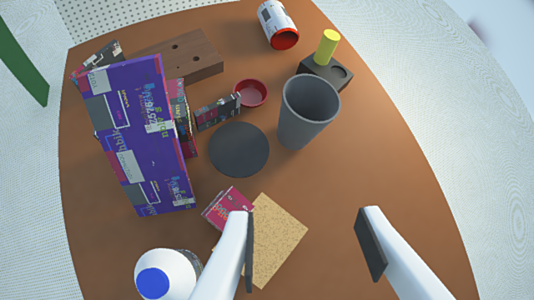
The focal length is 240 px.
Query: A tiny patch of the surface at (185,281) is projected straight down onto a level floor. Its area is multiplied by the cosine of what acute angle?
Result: 52°
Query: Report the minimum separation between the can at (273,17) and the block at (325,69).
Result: 4.8 cm
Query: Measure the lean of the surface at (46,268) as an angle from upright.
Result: 90°
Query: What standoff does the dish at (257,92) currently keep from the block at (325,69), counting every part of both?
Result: 8.5 cm
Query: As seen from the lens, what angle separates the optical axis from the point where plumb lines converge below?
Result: 25°
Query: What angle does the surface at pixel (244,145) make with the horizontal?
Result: 0°
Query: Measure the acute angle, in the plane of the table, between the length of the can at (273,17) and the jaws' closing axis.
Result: 75°
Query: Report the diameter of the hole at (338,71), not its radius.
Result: 3.6 cm
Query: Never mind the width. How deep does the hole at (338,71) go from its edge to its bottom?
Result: 0.7 cm
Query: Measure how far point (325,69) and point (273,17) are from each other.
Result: 16.1 cm
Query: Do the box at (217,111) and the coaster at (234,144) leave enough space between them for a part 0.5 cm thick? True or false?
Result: true
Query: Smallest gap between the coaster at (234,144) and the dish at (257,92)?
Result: 2.5 cm
